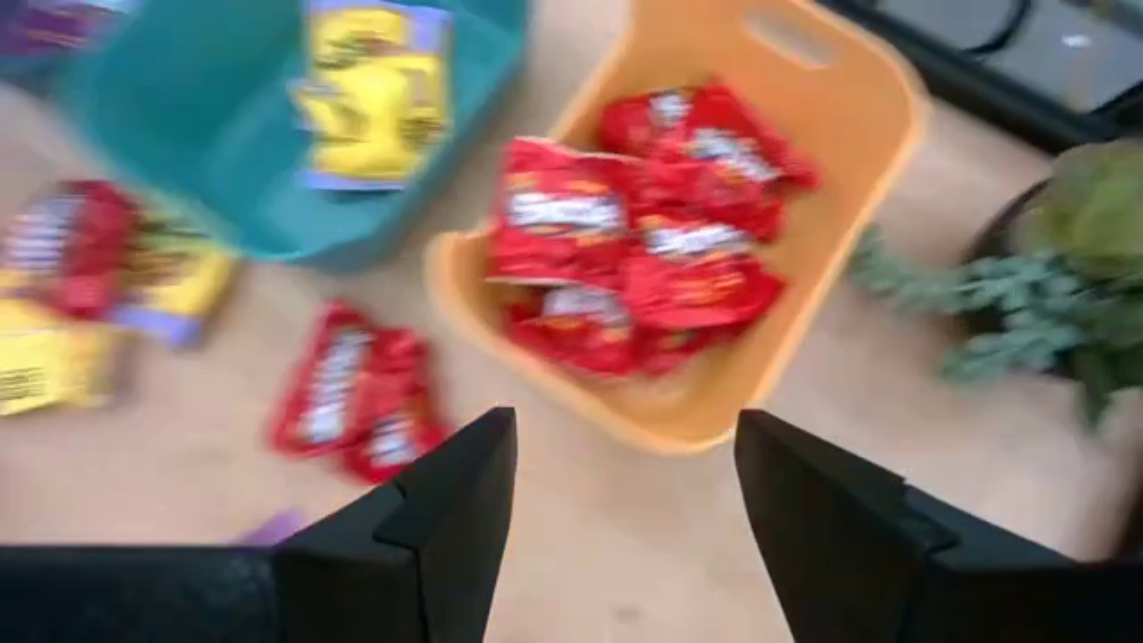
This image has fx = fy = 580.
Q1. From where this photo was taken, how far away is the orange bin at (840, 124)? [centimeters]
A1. 28.6 centimeters

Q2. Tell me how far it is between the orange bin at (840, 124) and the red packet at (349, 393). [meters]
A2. 0.276 meters

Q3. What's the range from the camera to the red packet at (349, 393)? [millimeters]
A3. 280 millimeters

